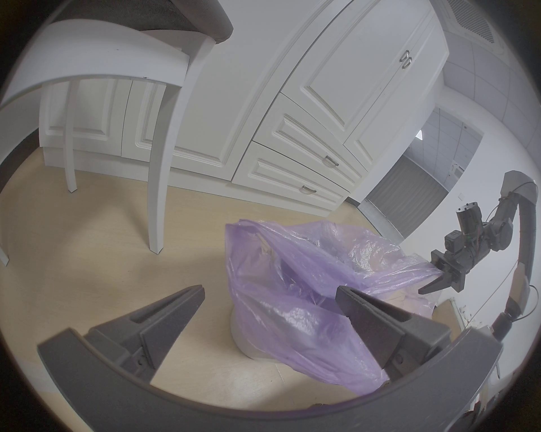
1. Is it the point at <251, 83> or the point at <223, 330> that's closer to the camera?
the point at <223, 330>
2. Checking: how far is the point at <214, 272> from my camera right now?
~0.350 m
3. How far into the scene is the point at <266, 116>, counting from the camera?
~0.415 m
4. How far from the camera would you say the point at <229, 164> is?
~0.500 m
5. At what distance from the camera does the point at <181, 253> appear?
~0.336 m
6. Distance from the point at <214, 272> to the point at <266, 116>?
~0.492 m
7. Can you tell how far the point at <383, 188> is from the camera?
~4.613 m
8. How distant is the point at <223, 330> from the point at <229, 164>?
~0.501 m
